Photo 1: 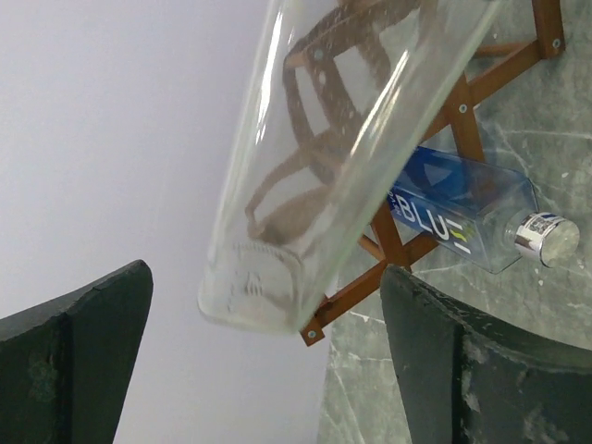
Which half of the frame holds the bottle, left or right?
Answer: right
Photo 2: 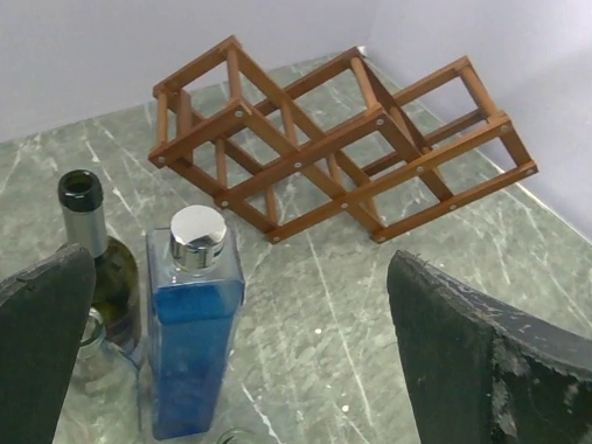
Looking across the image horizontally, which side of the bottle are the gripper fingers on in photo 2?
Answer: right
